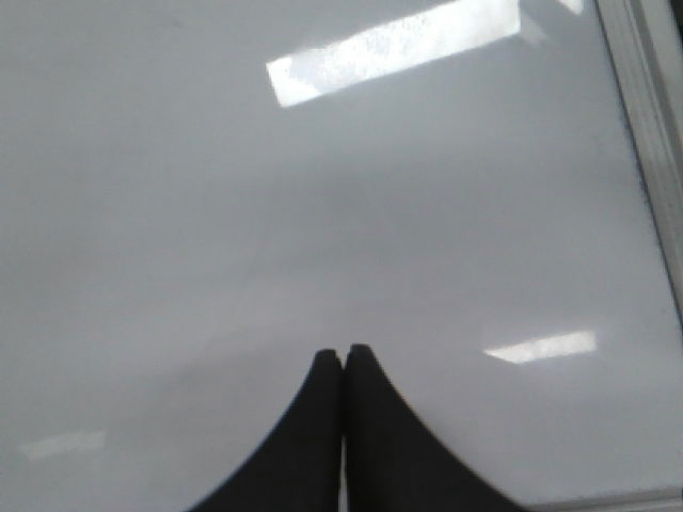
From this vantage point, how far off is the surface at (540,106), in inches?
6.8 inches.

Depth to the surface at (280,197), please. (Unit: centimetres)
18.6 centimetres.

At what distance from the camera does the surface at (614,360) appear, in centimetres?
16.0 centimetres.

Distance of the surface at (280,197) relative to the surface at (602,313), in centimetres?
11.2 centimetres.

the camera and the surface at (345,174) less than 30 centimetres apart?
Yes.

